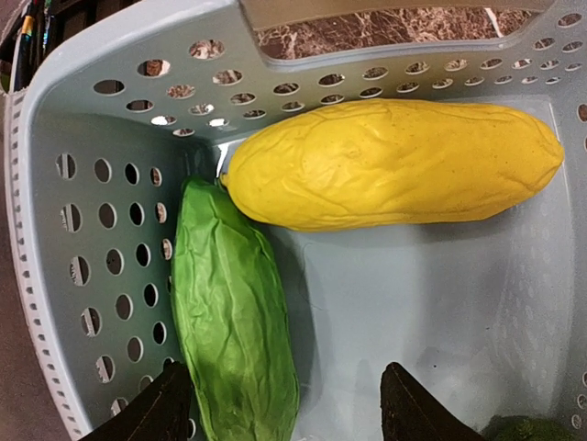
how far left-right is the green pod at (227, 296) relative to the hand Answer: 1.9 cm to the left to line up with the green pod at (227, 296).
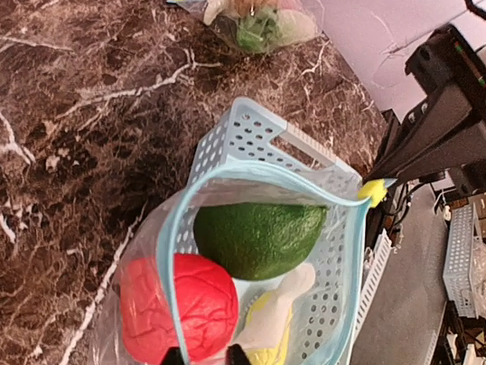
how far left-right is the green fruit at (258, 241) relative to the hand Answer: 2.9 cm to the right to line up with the green fruit at (258, 241).
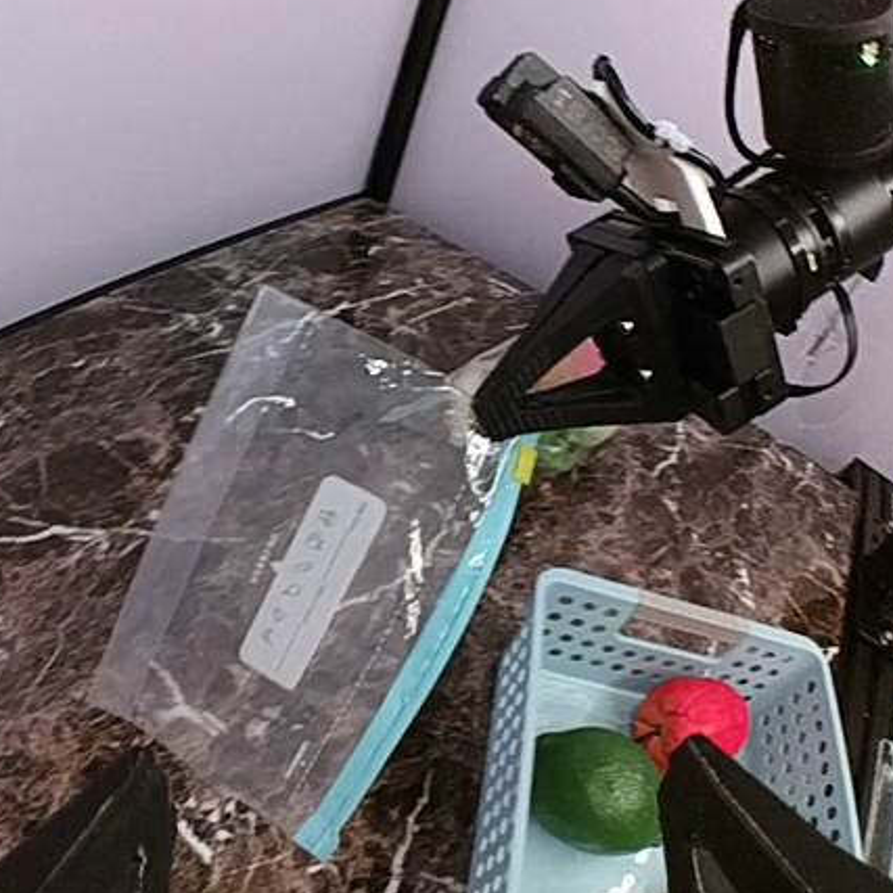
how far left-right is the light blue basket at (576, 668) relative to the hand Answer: 10.6 cm to the right to line up with the light blue basket at (576, 668).
